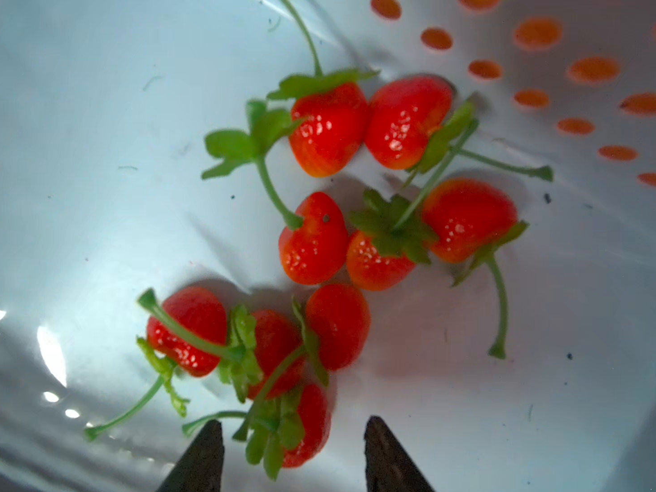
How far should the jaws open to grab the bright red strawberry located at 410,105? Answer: Roughly 2.1 centimeters.
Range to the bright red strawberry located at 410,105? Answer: The bright red strawberry located at 410,105 sits about 8.6 centimeters away.
